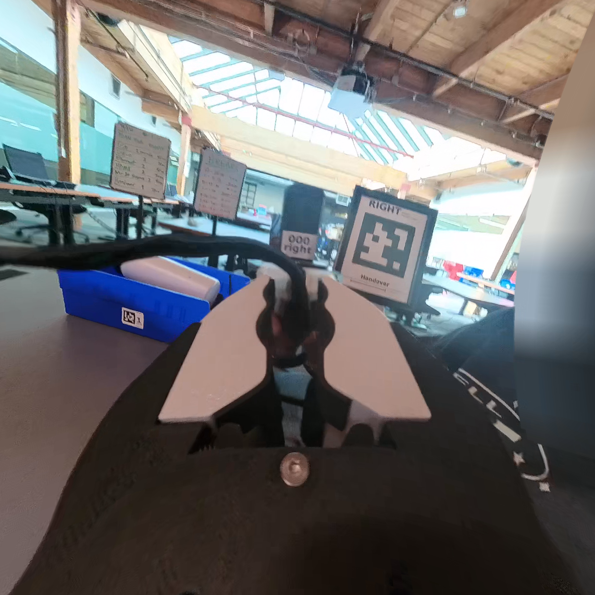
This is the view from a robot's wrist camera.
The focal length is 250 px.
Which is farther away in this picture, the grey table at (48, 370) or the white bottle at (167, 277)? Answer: The white bottle.
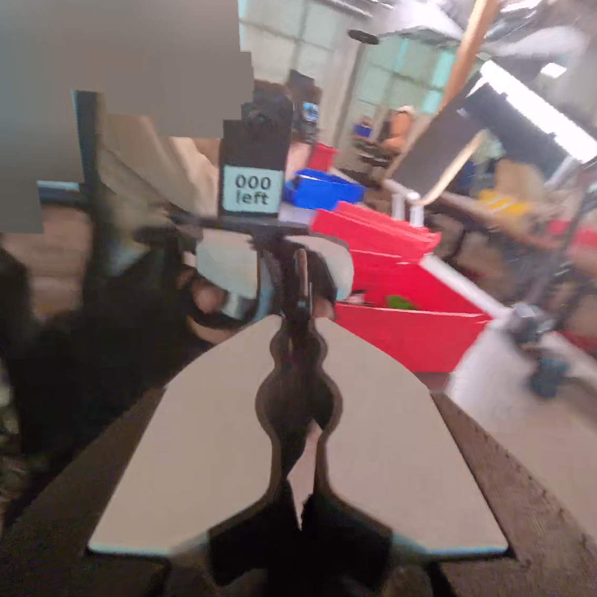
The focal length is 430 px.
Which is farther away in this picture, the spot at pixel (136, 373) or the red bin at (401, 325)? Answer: The red bin at (401, 325).
